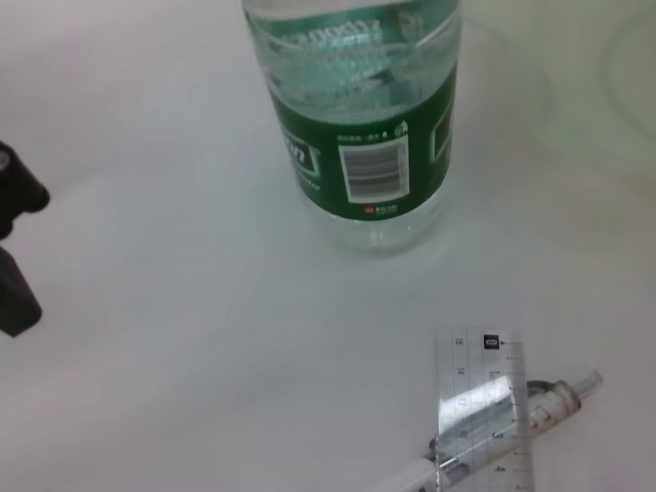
What distance separates the spot at pixel (x=253, y=188) from the camera?
[a] 16 centimetres
[b] 27 centimetres
b
What distance separates the spot at pixel (x=243, y=130) from the camera?
[a] 61 centimetres
[b] 129 centimetres
[c] 273 centimetres
[d] 29 centimetres
d
What distance separates the spot at pixel (x=411, y=103) from the camera?
[a] 8 centimetres
[b] 5 centimetres
[c] 18 centimetres
[d] 12 centimetres
c
What distance separates the spot at pixel (x=640, y=376) from the camera?
[a] 43 centimetres
[b] 21 centimetres
[c] 10 centimetres
b
What distance separates the spot at pixel (x=378, y=155) from the camera?
[a] 9 centimetres
[b] 19 centimetres
[c] 40 centimetres
[d] 86 centimetres
b
